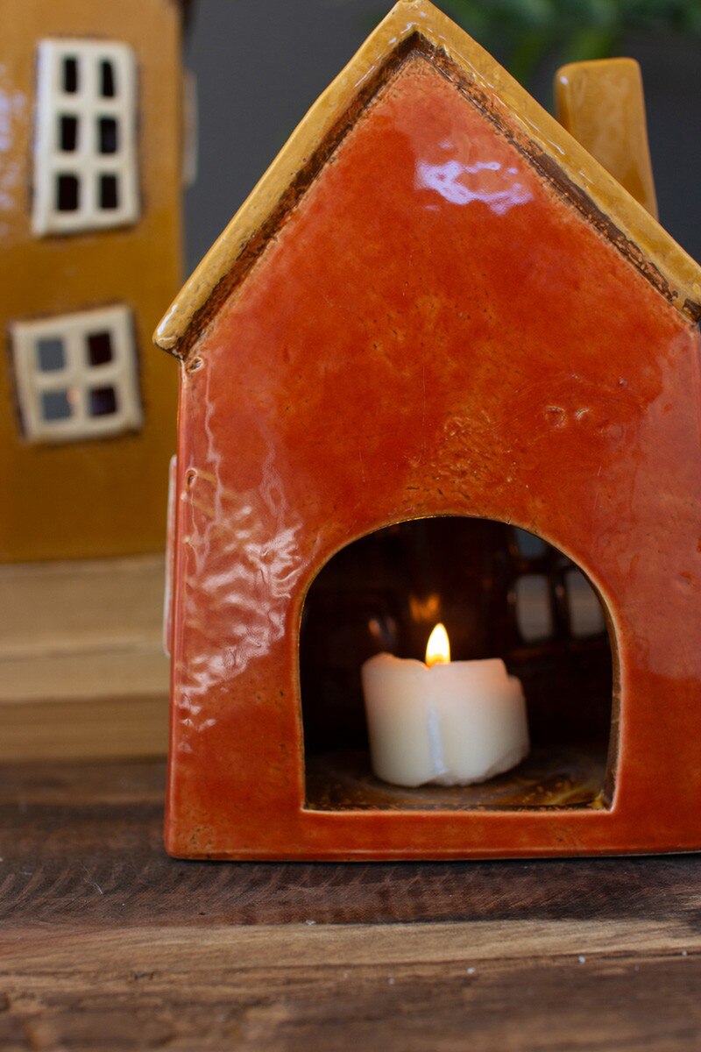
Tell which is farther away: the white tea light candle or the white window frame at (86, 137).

The white window frame.

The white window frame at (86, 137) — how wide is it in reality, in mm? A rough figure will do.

30 millimeters.

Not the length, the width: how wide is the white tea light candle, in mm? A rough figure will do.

37 millimeters.

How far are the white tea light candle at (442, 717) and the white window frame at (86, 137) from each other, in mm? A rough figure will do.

220 millimeters.

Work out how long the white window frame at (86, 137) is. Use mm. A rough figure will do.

58 millimeters.

